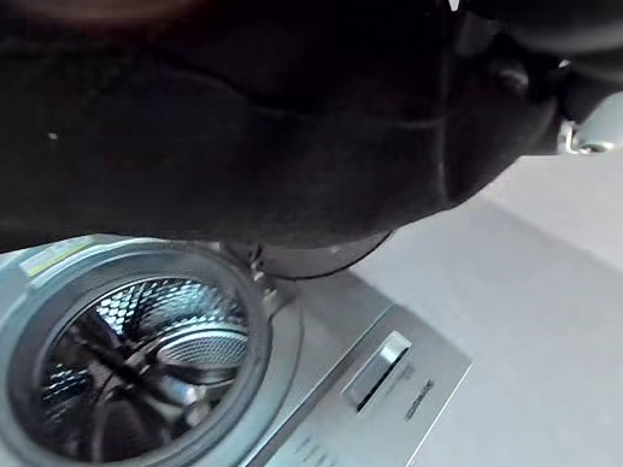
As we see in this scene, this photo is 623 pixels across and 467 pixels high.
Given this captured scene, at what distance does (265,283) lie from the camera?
530mm

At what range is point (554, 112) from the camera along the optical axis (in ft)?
0.34

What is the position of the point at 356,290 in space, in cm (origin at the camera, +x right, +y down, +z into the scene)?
(6.6, 8.1, 51.1)

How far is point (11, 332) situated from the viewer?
0.49 metres

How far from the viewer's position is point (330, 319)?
48.1 centimetres

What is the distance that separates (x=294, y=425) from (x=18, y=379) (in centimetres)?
34.5

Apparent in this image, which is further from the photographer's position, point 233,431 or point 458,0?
point 233,431

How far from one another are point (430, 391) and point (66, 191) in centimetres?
42.2

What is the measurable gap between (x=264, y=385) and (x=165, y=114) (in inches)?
15.86

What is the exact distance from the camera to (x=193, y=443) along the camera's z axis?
39.4 cm

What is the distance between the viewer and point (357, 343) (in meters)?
0.45

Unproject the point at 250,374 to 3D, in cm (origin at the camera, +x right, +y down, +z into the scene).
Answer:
(-7.1, 16.8, 43.7)

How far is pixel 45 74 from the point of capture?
2.73 inches

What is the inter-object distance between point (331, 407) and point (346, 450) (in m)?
0.04

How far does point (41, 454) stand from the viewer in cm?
40.5

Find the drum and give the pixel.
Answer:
(131, 352)

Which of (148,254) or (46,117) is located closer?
(46,117)

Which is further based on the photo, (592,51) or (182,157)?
(182,157)
